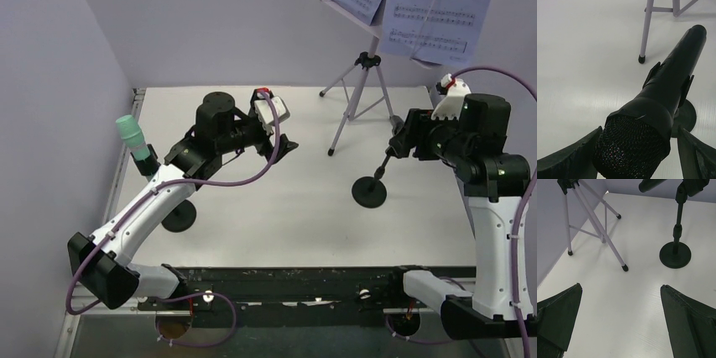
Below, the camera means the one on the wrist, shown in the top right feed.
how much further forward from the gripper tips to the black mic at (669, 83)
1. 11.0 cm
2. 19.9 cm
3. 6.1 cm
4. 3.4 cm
4.
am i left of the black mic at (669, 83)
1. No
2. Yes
2.
